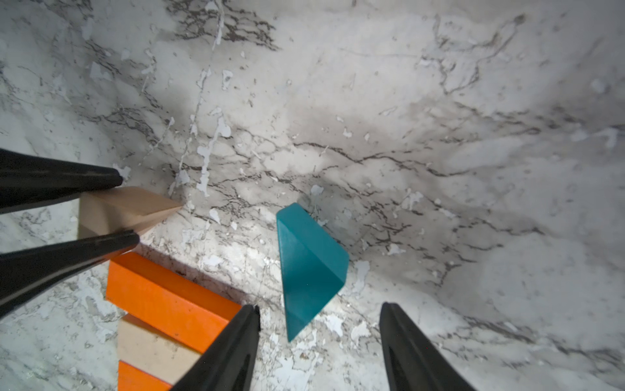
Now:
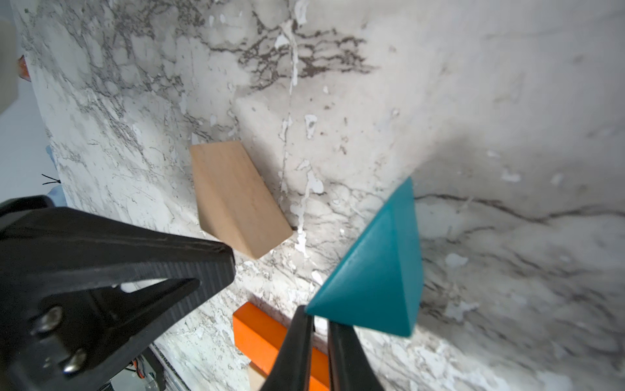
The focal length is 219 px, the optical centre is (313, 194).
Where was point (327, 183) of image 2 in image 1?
[234, 129]
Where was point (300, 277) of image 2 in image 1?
[197, 216]
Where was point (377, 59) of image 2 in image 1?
[281, 43]
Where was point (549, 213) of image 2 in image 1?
[363, 157]
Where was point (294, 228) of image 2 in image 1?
[198, 168]
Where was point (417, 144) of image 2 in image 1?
[300, 106]
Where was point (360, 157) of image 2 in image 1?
[262, 111]
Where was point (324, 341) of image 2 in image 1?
[212, 278]
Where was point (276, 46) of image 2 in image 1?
[206, 8]
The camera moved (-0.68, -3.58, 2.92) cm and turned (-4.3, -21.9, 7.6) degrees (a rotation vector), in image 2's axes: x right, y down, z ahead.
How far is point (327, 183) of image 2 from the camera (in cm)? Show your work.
Same point in image 1: (234, 129)
Lens distortion: small
Corrected for the turn = (234, 129) rotated by (4.3, 21.9, -7.6) degrees = (311, 121)
Disparity in y = 121 - 183 = -62 px
Pixels from centre = 121 - 194 = -73 px
Depth = (focal length · move down - pixels from centre · move ahead) / disparity = (219 · (-3.58) - (-73) · 2.92) / (-62) = (-784.02 - (-213.16)) / (-62) = -570.86 / (-62) = 9.2 cm
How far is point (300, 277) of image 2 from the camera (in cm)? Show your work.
Same point in image 1: (197, 216)
Lens distortion: small
Corrected for the turn = (197, 216) rotated by (4.3, 21.9, -7.6) degrees = (292, 206)
Disparity in y = 206 - 277 = -71 px
Pixels from centre = 206 - 194 = 12 px
Depth = (focal length · move down - pixels from centre · move ahead) / disparity = (219 · (-3.58) - 12 · 2.92) / (-71) = (-784.02 - 35.04) / (-71) = -819.06 / (-71) = 11.5 cm
